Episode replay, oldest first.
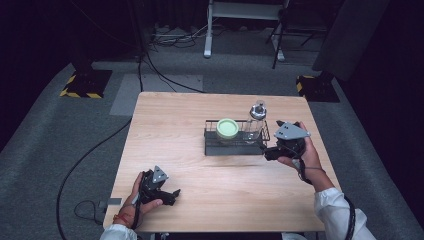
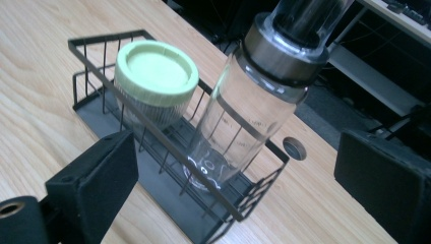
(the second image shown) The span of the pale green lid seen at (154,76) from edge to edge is 73 mm.
